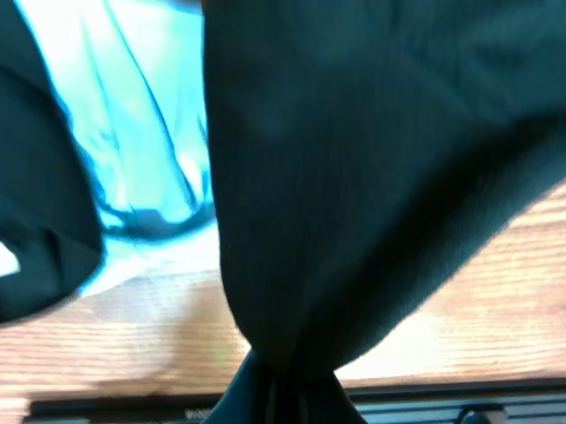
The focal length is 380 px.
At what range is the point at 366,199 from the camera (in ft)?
0.81

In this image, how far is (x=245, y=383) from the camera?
0.07m

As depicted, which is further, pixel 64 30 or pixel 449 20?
pixel 449 20

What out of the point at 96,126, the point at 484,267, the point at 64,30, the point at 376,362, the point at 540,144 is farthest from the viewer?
the point at 376,362

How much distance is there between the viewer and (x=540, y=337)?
347 mm

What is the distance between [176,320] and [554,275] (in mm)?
312

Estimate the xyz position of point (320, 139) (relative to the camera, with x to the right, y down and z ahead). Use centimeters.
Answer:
(2.3, -4.5, 23.7)

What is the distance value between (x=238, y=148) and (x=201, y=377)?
8.13 inches

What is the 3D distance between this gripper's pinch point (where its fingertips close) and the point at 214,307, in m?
0.21

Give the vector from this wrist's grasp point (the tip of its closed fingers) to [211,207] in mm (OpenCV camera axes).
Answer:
(-45, -37, 146)

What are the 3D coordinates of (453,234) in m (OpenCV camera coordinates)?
(0.118, 0.016, 0.262)

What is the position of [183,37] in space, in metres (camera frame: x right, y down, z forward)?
(-0.053, -0.093, 0.203)

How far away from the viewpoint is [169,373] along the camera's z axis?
0.32m

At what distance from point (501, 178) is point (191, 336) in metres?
0.26

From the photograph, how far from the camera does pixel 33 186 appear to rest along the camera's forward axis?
0.21m

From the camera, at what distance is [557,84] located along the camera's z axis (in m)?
0.25

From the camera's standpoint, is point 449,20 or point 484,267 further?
point 484,267

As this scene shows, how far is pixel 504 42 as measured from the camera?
0.754 feet

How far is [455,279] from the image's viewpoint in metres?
0.31

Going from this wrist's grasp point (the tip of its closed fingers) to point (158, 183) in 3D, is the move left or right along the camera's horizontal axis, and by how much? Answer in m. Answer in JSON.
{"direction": "left", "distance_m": 0.075}

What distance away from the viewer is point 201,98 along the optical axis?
217 millimetres

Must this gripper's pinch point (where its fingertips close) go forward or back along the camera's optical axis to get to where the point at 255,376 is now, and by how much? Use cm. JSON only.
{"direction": "back", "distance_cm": 2.7}

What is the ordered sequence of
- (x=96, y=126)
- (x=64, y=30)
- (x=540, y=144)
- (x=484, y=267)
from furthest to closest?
(x=484, y=267) > (x=540, y=144) > (x=96, y=126) > (x=64, y=30)

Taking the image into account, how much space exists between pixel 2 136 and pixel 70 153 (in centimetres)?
3.1

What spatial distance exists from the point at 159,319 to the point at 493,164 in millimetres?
267

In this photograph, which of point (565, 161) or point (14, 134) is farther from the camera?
point (565, 161)

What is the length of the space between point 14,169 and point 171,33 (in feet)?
0.36
